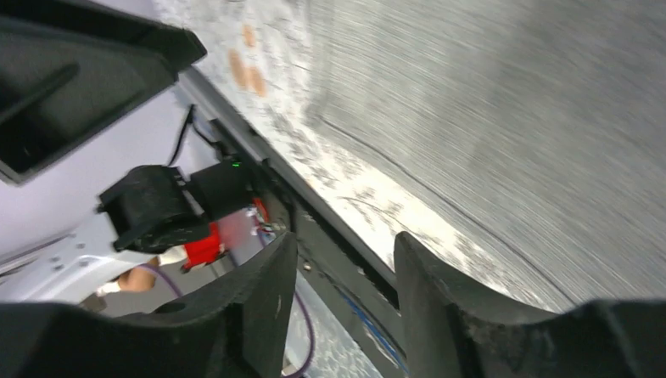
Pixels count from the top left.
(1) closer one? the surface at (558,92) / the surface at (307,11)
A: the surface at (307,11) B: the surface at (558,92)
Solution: B: the surface at (558,92)
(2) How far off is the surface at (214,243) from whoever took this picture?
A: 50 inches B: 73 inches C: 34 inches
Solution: C: 34 inches
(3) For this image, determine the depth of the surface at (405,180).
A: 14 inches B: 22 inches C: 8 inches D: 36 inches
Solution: C: 8 inches
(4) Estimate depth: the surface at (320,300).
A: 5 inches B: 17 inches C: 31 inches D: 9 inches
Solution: B: 17 inches
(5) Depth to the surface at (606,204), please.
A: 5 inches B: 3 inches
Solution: A: 5 inches
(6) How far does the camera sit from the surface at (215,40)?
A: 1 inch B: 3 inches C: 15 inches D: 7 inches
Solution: C: 15 inches
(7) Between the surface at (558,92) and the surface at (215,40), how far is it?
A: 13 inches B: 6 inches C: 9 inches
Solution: A: 13 inches
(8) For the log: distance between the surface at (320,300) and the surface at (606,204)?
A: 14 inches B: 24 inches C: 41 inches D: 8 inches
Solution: A: 14 inches
